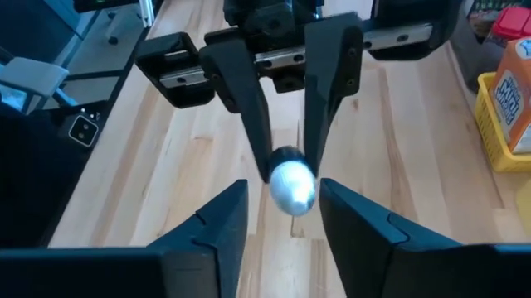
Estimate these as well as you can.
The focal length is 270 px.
lateral correction for the yellow tray near (508, 162) (millimeters; count right as positive) = 241
tool tip to the yellow tray near (508, 162) along axis (millimeters) = 156
